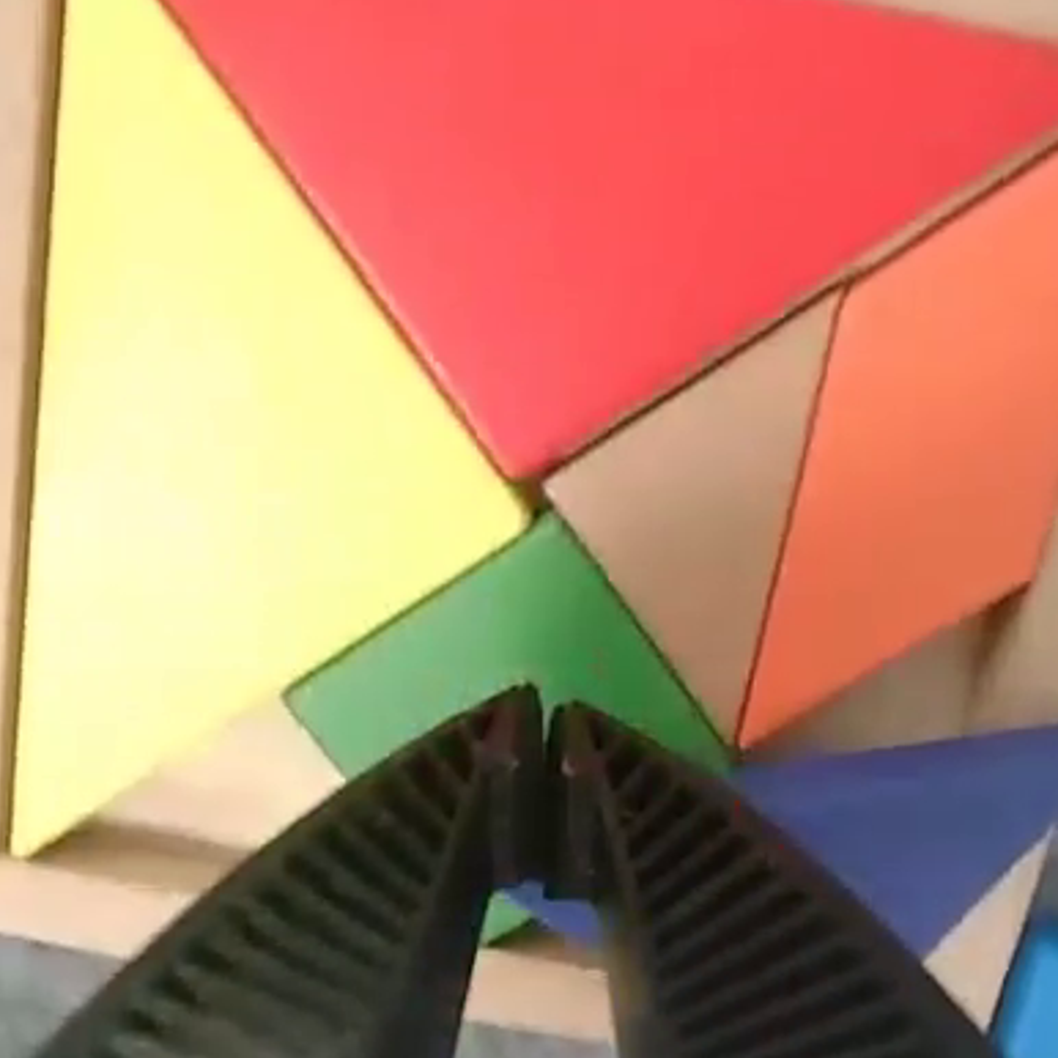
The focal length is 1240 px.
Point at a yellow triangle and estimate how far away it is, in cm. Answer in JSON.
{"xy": [201, 486], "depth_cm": 12.6}
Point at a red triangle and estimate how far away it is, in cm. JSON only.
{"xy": [585, 154], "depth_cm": 11.6}
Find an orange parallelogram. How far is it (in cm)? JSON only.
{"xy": [952, 404], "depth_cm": 12.1}
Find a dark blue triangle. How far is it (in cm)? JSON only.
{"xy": [911, 815], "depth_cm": 12.1}
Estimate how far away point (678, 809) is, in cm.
10.8
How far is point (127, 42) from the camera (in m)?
0.115
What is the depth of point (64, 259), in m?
0.120
